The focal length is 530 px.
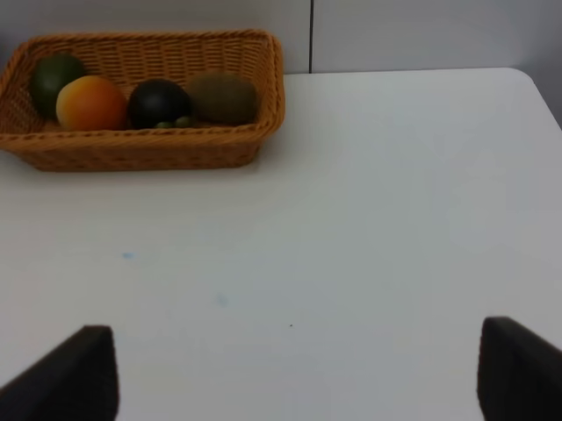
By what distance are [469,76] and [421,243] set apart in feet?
0.949

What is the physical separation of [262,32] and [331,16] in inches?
3.24

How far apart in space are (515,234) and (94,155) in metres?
0.401

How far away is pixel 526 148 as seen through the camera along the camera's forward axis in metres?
0.564

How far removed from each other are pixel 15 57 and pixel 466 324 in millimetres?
533

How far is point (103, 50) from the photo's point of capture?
0.612 meters

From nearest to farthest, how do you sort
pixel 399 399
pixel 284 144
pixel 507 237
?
pixel 399 399
pixel 507 237
pixel 284 144

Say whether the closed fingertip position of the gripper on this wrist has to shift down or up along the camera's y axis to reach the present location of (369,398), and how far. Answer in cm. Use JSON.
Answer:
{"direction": "down", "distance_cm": 10.1}

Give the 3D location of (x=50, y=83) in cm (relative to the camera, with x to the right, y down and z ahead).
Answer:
(-24.1, -13.7, 56.1)

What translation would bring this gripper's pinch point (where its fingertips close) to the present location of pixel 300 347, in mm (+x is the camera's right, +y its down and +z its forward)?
(11, 73, 290)

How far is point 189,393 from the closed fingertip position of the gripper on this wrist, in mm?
295

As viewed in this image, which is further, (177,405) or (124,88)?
(124,88)

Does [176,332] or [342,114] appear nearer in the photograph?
[176,332]

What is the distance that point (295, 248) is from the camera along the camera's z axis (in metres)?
0.478

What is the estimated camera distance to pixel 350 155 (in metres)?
0.565

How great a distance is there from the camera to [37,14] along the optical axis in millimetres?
600

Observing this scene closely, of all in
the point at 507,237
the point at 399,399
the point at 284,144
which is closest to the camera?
the point at 399,399

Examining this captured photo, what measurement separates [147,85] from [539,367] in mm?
490

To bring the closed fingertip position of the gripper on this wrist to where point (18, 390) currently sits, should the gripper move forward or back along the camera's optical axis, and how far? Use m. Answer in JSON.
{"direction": "back", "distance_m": 0.030}

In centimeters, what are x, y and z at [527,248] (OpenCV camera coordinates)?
(21.8, 3.1, 47.1)

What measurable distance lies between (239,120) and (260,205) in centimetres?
10.9

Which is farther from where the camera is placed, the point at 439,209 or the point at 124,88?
the point at 124,88

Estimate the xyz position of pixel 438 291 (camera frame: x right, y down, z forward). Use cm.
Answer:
(13.1, 6.5, 44.2)

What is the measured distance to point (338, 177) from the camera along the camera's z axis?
0.542 metres

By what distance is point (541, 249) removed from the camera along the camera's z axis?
0.470m

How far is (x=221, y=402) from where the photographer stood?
1.254 ft

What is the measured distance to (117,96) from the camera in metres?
0.537
